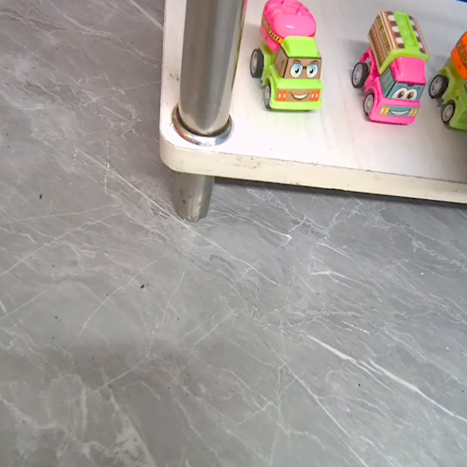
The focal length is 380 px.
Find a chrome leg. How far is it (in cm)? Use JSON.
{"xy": [197, 126], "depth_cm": 18.2}
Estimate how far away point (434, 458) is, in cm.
21.4
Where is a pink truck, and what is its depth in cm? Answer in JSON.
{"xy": [391, 68], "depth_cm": 20.5}
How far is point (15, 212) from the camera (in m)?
0.217
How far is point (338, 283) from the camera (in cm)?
25.0
